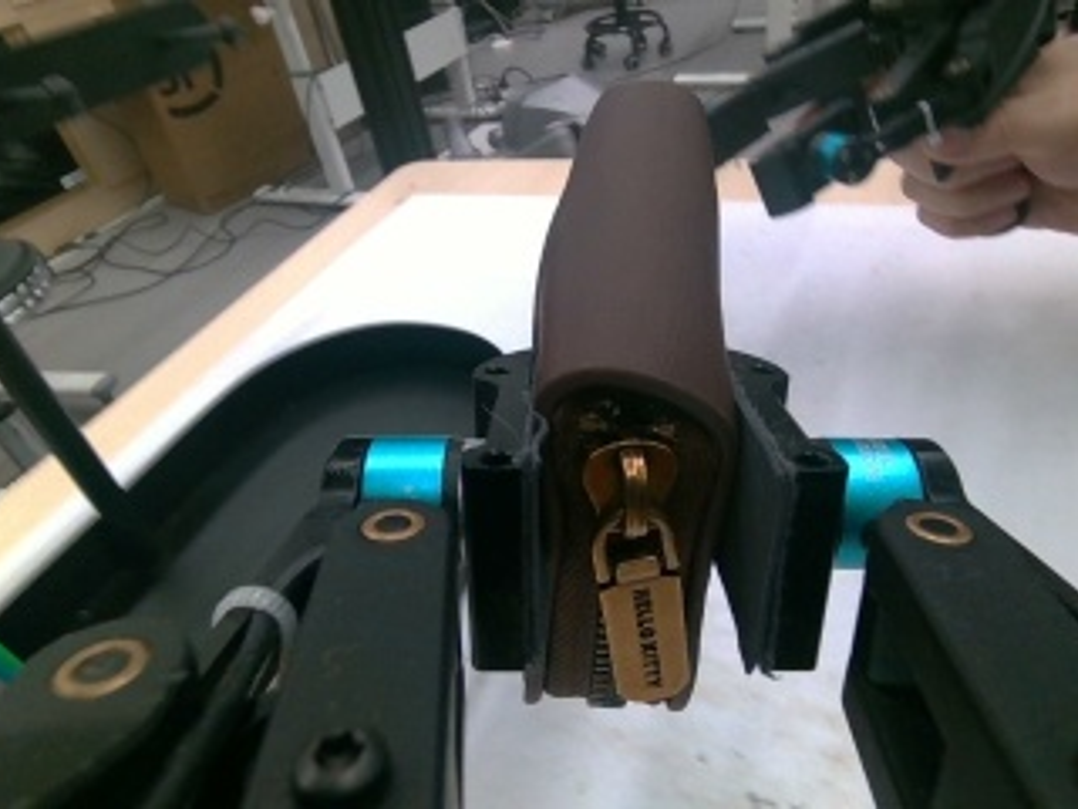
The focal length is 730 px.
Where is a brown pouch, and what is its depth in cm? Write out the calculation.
Location: (631, 352)
Edge pixels: (537, 398), (729, 391)
Span in the image = sqrt((729 - 537)**2 + (398 - 391)**2) = 192 px
Real span ~ 2.4 cm
Depth = focal length * real span / span in the image = 730 * 2.4 / 192 = 9.1 cm
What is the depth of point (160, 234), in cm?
230.1
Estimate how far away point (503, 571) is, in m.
0.086
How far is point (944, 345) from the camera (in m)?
0.350
